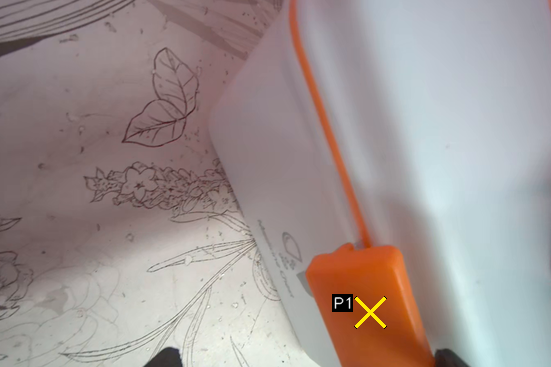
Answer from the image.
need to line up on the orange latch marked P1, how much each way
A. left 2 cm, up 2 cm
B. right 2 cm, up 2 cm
B.
